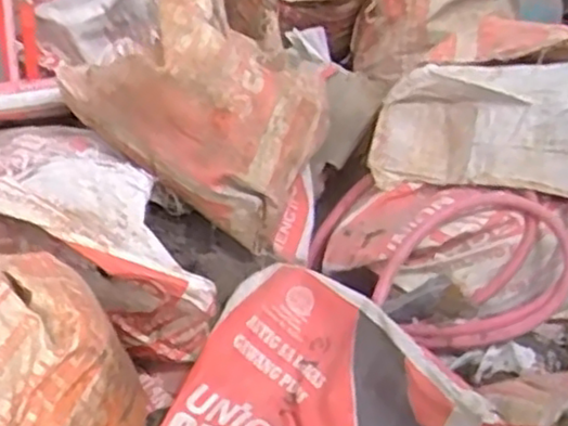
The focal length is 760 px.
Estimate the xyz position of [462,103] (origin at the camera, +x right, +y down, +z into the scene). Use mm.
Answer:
(244, -150, 1029)

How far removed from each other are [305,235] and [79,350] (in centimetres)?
52.8

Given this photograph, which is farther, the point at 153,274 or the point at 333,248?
the point at 333,248

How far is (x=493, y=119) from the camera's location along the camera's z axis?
39.04 inches

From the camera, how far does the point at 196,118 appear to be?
0.919 meters

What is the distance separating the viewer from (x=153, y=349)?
0.908m

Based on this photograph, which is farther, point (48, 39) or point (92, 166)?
point (48, 39)

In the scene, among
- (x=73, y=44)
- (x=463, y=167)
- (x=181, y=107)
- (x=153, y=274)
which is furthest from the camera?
(x=73, y=44)

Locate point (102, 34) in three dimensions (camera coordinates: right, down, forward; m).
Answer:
(-0.322, -0.317, 1.370)

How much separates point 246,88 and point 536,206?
1.287 ft

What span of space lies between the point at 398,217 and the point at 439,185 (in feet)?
0.254

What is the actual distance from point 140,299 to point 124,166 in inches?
7.40

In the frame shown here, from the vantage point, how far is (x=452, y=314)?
899 mm

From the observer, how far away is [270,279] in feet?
3.100

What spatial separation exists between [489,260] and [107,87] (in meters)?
0.538

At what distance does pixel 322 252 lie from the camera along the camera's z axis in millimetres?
1078

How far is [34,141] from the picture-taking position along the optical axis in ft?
3.420

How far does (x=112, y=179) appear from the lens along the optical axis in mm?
950

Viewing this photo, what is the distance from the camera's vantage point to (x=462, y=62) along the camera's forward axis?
3.514 feet

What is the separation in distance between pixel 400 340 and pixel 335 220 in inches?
13.25

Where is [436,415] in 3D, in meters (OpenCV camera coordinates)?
(0.154, 0.206, 0.754)

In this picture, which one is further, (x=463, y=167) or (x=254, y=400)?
(x=463, y=167)

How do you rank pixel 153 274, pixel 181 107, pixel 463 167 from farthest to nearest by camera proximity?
pixel 463 167, pixel 181 107, pixel 153 274
